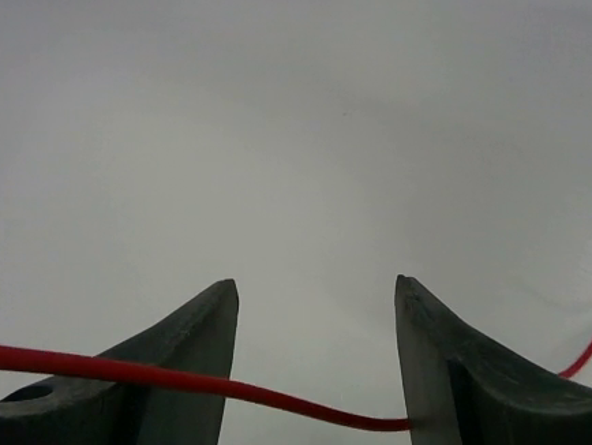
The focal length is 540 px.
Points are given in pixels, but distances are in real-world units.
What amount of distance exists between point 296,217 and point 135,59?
0.20 meters

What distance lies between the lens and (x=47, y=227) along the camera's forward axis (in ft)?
1.29

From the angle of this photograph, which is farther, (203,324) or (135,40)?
(135,40)

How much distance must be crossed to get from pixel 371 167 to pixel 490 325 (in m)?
0.10

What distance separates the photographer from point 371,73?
301mm

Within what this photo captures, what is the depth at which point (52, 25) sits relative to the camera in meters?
0.47

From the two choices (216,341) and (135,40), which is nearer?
(216,341)

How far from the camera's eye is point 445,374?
3.16 inches

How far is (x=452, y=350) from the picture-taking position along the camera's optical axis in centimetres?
9.0

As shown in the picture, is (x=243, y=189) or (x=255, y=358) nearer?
(x=255, y=358)

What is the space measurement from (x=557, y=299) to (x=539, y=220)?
3.6 cm

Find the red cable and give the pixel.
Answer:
(306, 407)

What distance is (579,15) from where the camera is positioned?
25.2 cm

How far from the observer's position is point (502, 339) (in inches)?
8.98

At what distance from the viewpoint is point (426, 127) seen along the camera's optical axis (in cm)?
27.5

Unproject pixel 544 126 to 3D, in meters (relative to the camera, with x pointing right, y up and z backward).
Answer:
(0.117, 0.045, -0.245)

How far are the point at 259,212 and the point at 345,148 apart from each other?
6.1 cm

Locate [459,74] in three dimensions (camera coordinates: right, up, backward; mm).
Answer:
(85, 77, -275)
